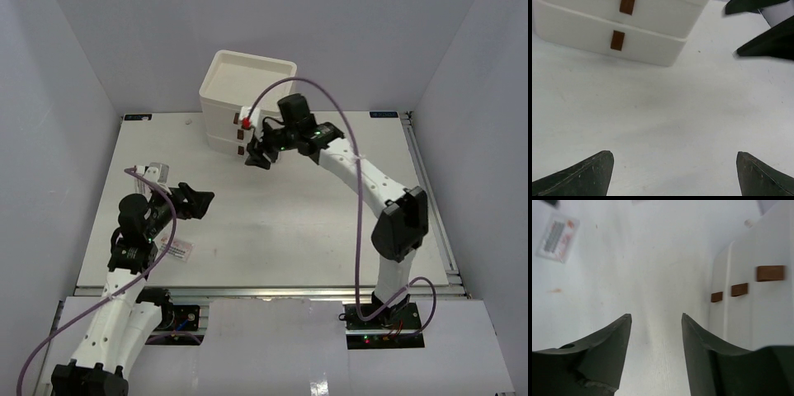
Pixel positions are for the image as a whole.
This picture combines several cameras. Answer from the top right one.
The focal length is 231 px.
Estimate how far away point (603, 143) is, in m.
0.367
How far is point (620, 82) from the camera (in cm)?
43.4
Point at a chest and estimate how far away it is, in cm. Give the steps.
Pixel: (610, 35)
Edge pixels: (535, 27), (693, 27)
Apparent size = 693 - 535 = 158 px
Physical size ≈ 27.5 cm
Depth = focal length · physical size / apparent size = 231 · 27.5 / 158 = 40.2 cm
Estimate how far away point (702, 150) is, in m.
0.442
